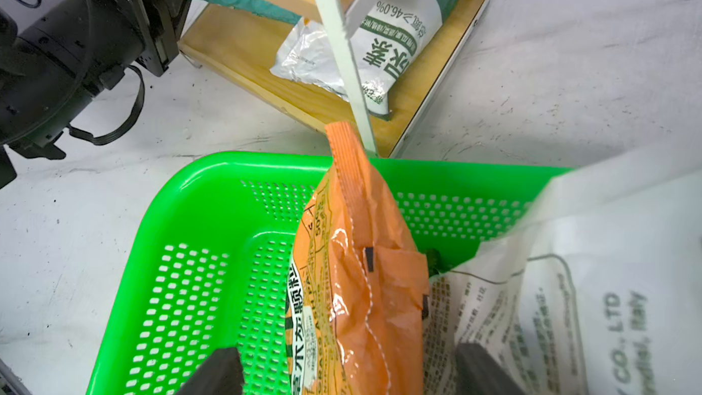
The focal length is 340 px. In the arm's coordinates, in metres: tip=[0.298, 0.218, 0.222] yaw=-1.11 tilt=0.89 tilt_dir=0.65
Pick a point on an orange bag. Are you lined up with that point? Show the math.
Orange bag: at (352, 294)
Where the gripper would land if it went straight down: (368, 354)
Gap right in the image: about -0.007 m
Gap up in the image: about 0.021 m
Image right, in the arm's axes = (cos(yaw), sin(yaw)) = (cos(-1.11), sin(-1.11)) = (0.445, -0.896)
Image up, in the arm's axes = (-sin(yaw), cos(yaw)) = (0.896, 0.445)
Move = gap right * image right + gap up * image up = -0.007 * (0.445, -0.896) + 0.021 * (0.896, 0.445) = (0.016, 0.016) m
Target = tip + move = (0.298, 0.218) + (0.016, 0.016) = (0.314, 0.234) m
Distance to move = sqrt(0.016^2 + 0.016^2) = 0.023 m
Lined up (within 0.02 m)? 0.023 >= 0.02, so no
